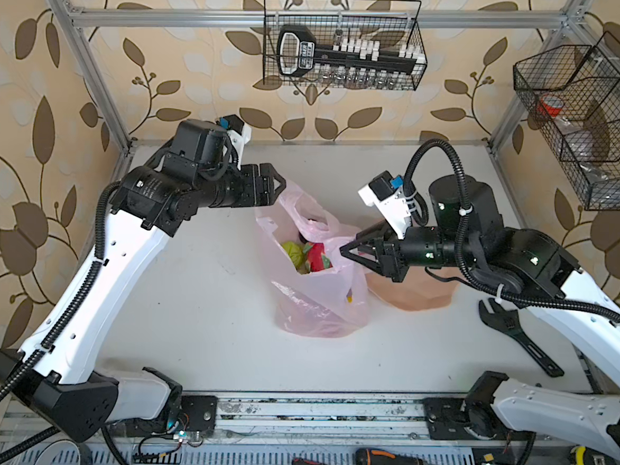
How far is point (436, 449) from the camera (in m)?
0.725
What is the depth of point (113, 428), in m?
0.739
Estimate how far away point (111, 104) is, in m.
1.140
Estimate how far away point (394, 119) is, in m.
1.199
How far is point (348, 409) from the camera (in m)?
0.770
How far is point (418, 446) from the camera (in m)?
0.728
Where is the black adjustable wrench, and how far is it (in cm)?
(497, 319), 86.8 cm
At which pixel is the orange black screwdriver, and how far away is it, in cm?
(368, 458), 68.7 cm
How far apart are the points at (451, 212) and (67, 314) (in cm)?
44.3
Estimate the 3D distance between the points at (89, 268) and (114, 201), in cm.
8.0
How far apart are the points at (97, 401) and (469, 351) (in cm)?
79.3
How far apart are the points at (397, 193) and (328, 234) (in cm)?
17.4
